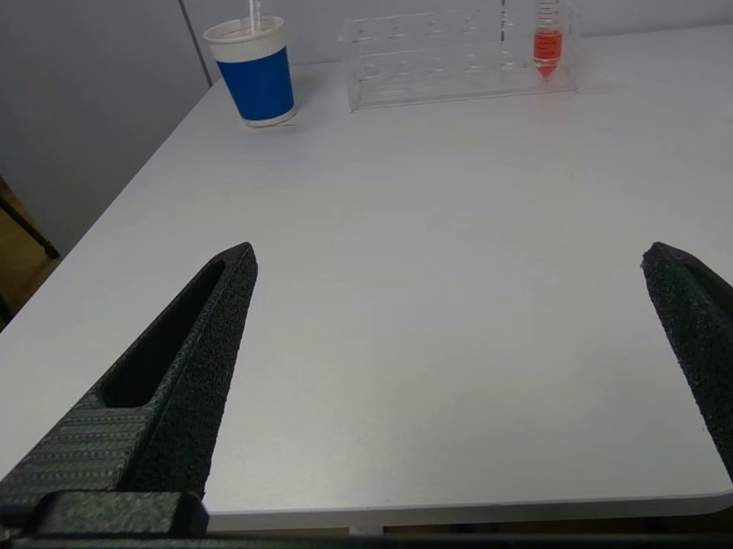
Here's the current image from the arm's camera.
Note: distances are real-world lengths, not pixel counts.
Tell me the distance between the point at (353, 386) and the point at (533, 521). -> 10.6 cm
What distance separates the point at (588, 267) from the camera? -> 29.8 cm
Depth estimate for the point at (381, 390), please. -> 25.5 cm
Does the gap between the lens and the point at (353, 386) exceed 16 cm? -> yes
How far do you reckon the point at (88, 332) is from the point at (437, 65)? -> 41.7 cm
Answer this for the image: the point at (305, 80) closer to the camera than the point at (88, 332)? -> no
